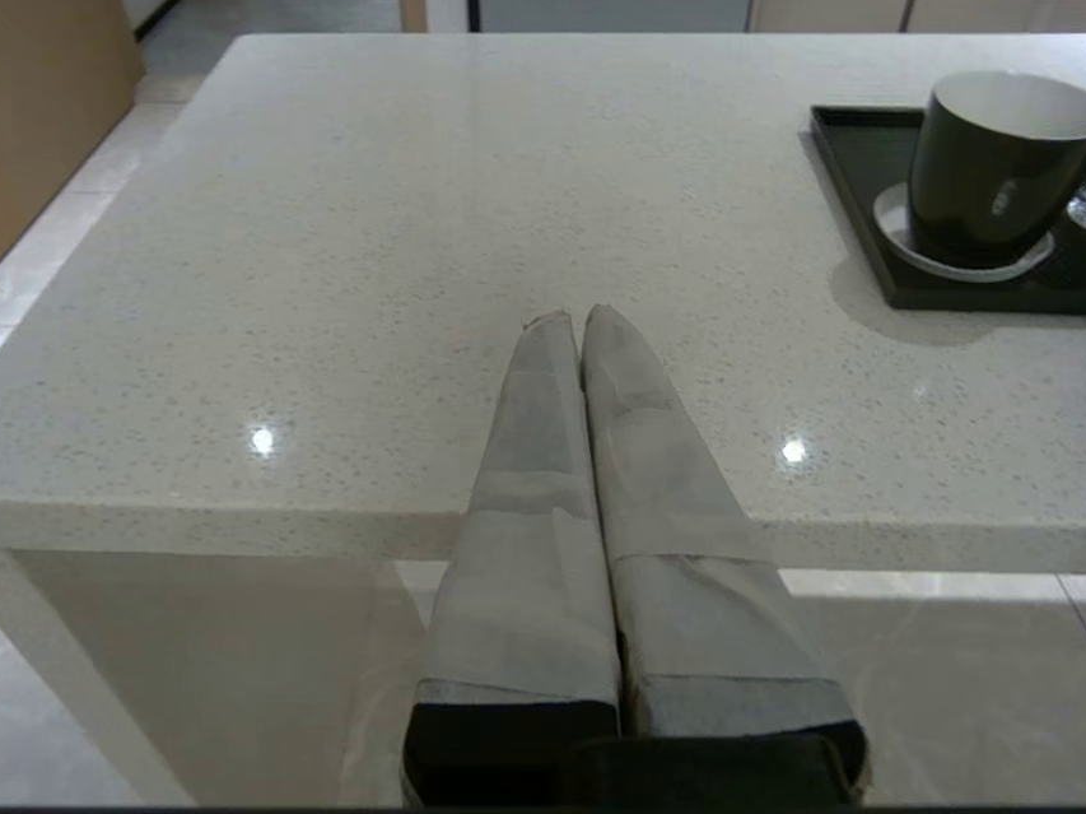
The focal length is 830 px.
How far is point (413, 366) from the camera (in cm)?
44.4
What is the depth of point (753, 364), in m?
0.447
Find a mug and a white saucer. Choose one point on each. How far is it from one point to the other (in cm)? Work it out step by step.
Mug: at (1012, 131), depth ≈ 45.2 cm
White saucer: at (893, 199), depth ≈ 53.9 cm
Difference in the image plane ≈ 3.1 cm
Depth difference = 53.9 − 45.2 = 8.7 cm
Total distance = √(difference in the image plane² + depth difference²) = √(3.1² + 8.7²) = 9.2 cm
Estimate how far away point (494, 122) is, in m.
0.667
